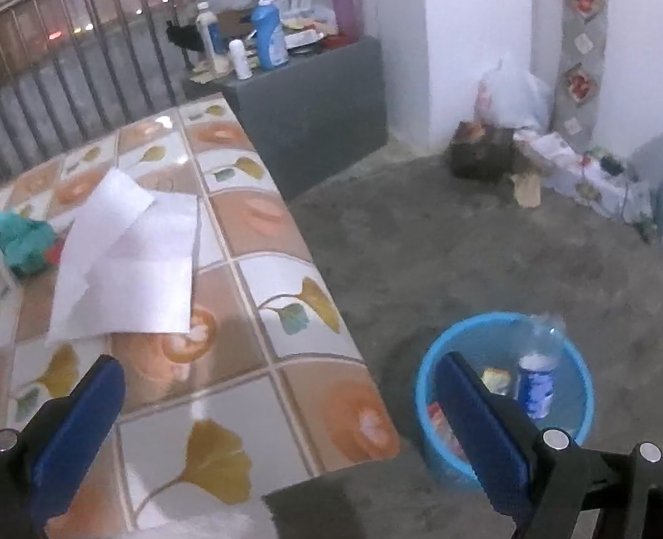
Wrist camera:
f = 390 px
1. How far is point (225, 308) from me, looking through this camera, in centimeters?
23.9 cm.
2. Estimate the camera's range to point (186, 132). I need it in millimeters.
458 mm.
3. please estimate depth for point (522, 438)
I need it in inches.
2.8 in.
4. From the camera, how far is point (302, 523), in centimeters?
52.3 cm.
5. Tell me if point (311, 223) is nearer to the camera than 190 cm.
Yes.
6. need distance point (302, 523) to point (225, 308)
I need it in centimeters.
47.8 cm.
